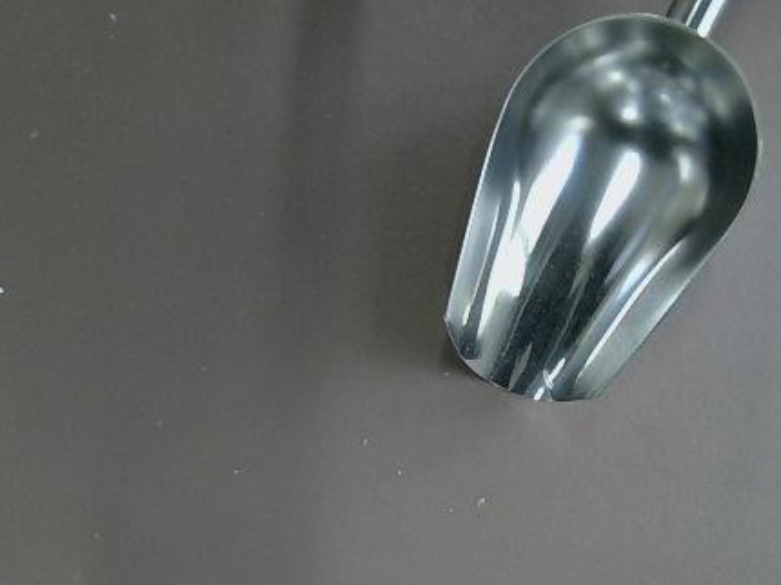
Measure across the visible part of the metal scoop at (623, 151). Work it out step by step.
True size: about 15.6 cm
Endpoints: (541, 399), (674, 1)
Size in the image = sqrt((674 - 541)^2 + (399 - 1)^2) = 420 px
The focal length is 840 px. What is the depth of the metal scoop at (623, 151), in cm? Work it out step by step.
Depth = focal length * true size / size in the image = 840 * 15.6 / 420 = 31.2 cm
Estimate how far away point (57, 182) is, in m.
0.34
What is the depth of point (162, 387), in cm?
34.1
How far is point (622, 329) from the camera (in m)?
0.32
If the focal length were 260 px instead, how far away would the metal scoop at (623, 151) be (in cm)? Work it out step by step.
Depth = focal length * true size / size in the image = 260 * 15.6 / 420 = 9.7 cm
